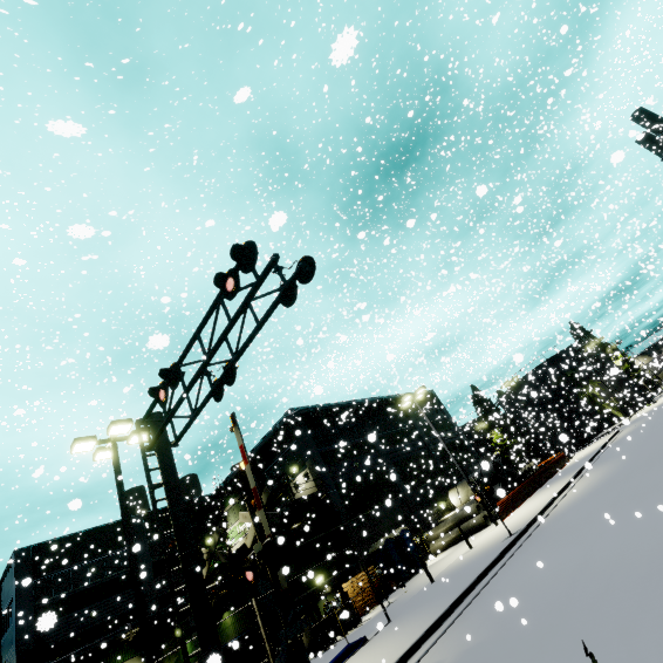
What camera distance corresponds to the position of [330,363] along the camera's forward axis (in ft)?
19.5

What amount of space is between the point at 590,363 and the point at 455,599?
5605 centimetres

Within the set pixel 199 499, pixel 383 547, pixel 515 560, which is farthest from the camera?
pixel 199 499

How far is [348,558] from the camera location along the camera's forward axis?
2704cm

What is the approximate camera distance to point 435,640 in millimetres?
10593

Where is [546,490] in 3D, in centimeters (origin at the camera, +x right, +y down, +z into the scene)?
(1515, 1112, 2634)

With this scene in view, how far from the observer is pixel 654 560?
23.6ft

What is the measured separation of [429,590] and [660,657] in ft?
46.4

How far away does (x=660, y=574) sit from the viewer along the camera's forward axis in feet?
21.4

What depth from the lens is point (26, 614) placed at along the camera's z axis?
28.1 metres

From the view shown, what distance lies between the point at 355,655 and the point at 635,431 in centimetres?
3001

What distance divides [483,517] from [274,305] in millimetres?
28109

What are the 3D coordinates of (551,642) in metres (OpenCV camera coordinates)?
(3.86, 5.43, 6.68)

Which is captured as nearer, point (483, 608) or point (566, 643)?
point (566, 643)

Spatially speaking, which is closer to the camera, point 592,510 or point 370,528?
point 592,510

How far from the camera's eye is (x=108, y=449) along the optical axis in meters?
14.5

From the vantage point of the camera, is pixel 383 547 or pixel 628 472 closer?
pixel 628 472

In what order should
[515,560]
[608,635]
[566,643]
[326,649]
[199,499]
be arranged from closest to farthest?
[608,635], [566,643], [515,560], [326,649], [199,499]

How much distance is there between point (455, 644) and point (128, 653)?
31.8 m

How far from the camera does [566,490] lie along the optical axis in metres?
22.3

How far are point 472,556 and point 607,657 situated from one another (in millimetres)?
14803

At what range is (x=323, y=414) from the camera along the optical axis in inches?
1310

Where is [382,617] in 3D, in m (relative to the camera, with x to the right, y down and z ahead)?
(2.50, 13.80, 18.67)
